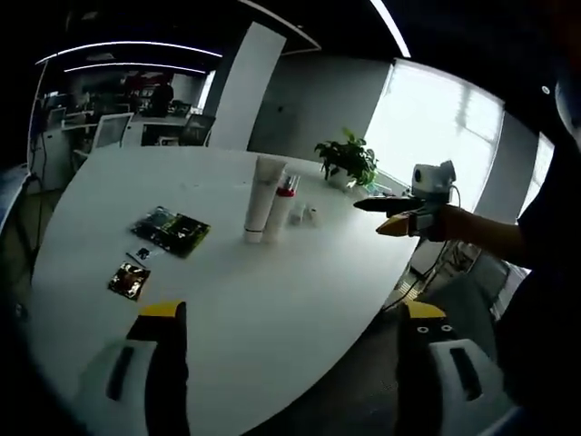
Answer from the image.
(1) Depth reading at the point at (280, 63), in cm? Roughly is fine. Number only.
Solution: 317
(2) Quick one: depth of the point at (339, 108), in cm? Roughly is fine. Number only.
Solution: 254
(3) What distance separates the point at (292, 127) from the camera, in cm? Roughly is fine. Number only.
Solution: 317
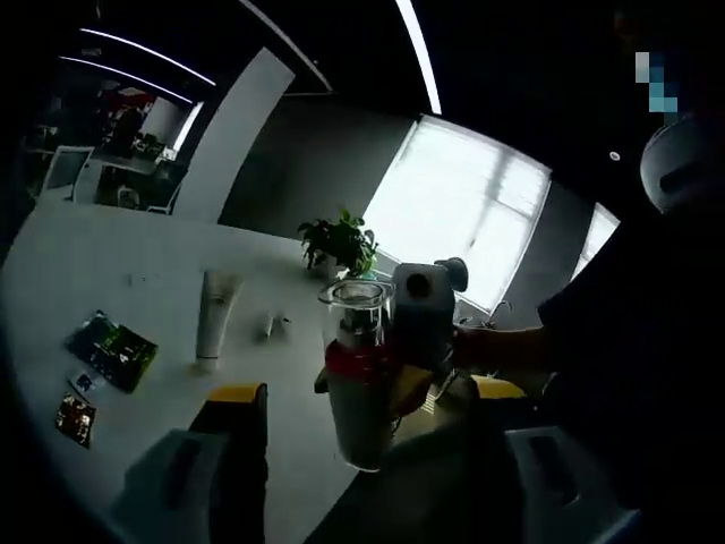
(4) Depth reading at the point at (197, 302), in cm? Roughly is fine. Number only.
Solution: 46
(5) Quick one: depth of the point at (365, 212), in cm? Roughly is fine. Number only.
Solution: 273
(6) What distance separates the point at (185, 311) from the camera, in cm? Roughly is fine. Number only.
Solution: 40
